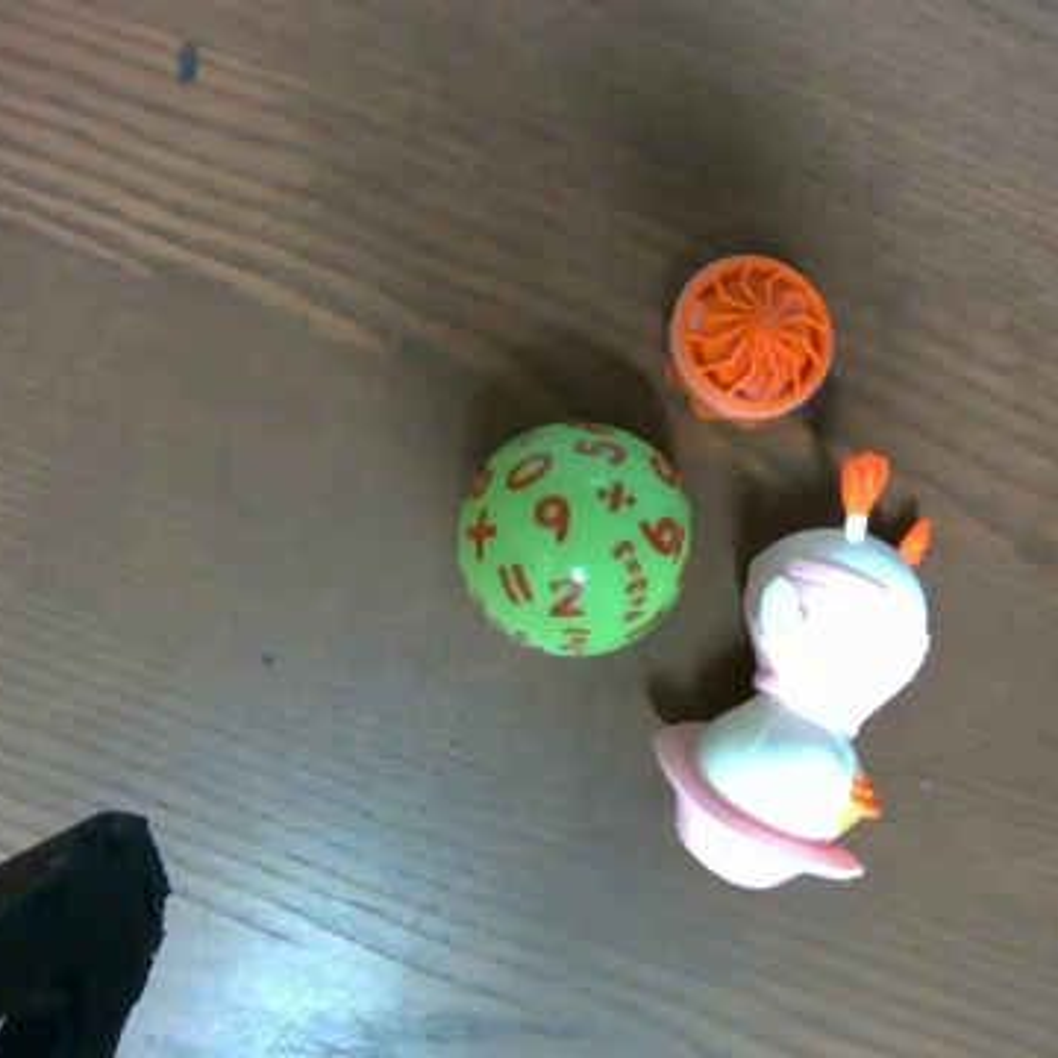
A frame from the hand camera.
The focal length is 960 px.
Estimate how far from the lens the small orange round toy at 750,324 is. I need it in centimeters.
29.6 centimeters

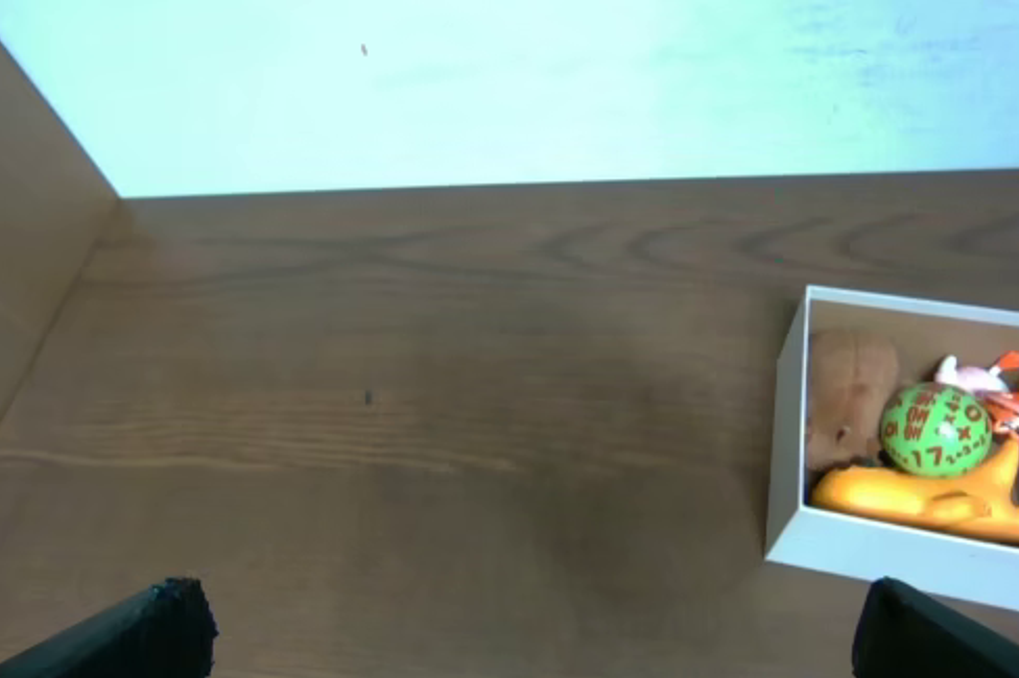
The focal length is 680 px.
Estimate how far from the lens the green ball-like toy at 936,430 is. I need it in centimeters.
44.1 centimeters

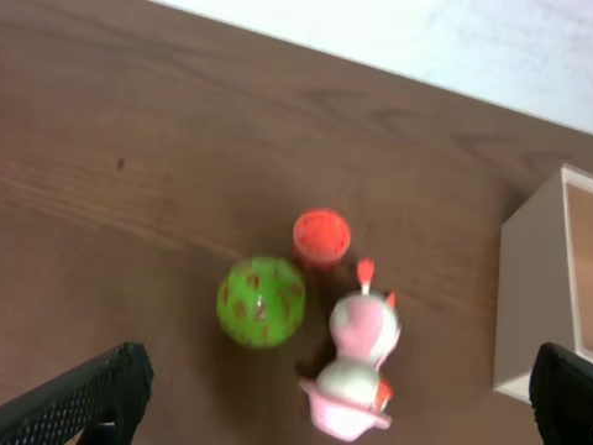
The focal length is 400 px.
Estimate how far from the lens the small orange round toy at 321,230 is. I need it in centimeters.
36.4 centimeters

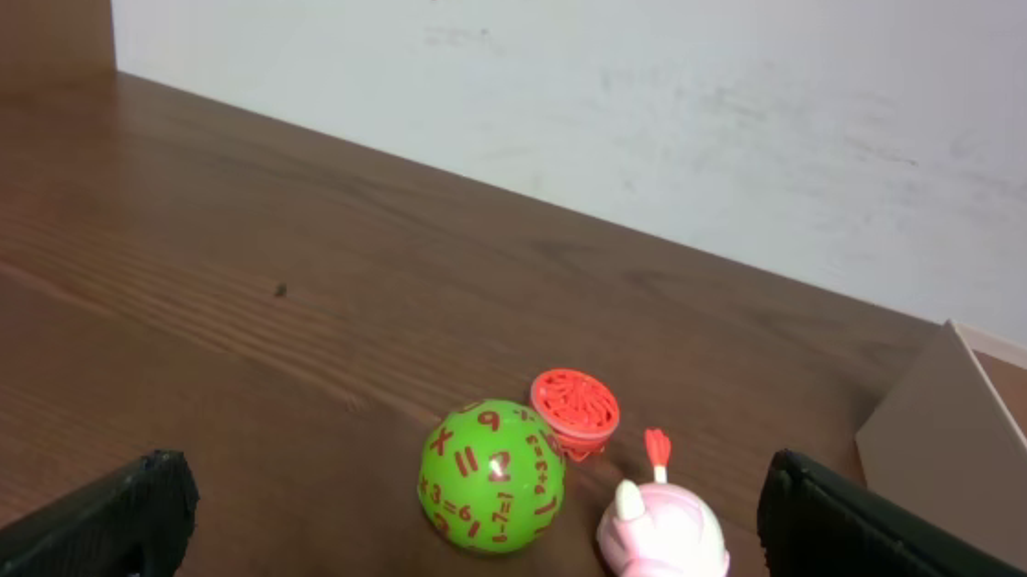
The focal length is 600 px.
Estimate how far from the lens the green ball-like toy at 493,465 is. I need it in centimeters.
24.0 centimeters

